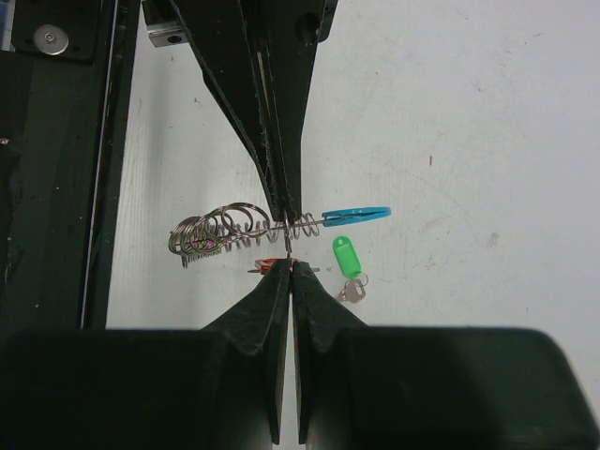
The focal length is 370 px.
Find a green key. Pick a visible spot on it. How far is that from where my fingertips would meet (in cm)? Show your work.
Where the fingertips would meet: pixel (290, 270), depth ~ 14.9 cm
Green key: pixel (344, 250), depth ~ 41.0 cm
Forward = object depth - fingertip depth = 41.0 - 14.9 = 26.1 cm
Right of the fingertips ~ 5.5 cm
Down from the fingertips ~ 1.1 cm
Straight-line distance = sqrt(forward**2 + right**2 + down**2) = sqrt(26.1**2 + 5.5**2 + 1.1**2) = 26.7 cm
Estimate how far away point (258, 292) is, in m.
0.106
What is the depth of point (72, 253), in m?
0.347
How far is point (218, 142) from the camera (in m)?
0.388
